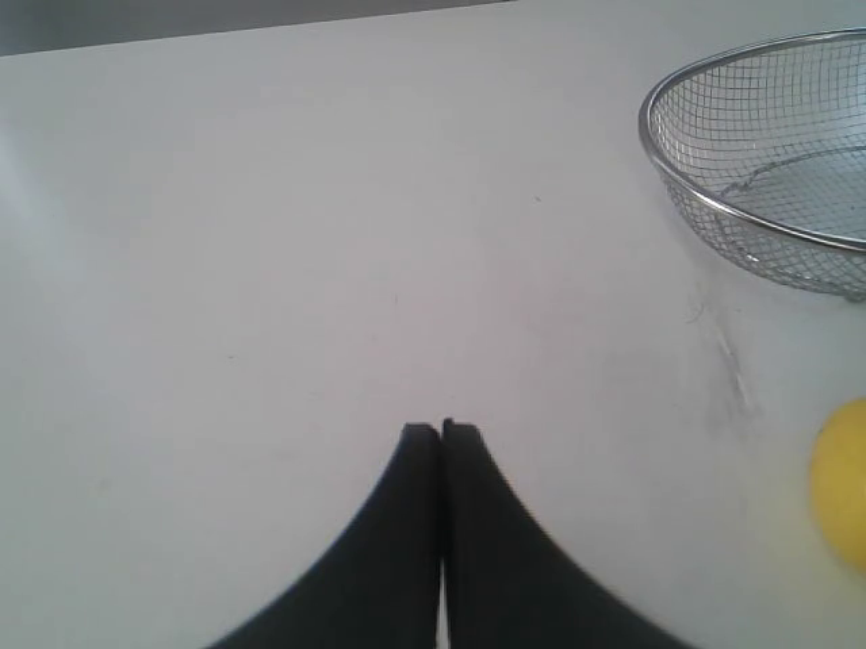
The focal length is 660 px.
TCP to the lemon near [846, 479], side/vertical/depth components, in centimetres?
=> right: 13.4 cm, down: 6.2 cm and forward: 8.4 cm
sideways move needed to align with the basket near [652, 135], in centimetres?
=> right: 11.6 cm
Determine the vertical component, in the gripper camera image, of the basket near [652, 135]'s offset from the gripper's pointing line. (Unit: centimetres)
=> up: 2.6 cm
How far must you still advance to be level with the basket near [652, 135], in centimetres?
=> 26.1 cm
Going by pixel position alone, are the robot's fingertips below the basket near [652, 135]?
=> yes
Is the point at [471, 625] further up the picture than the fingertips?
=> no
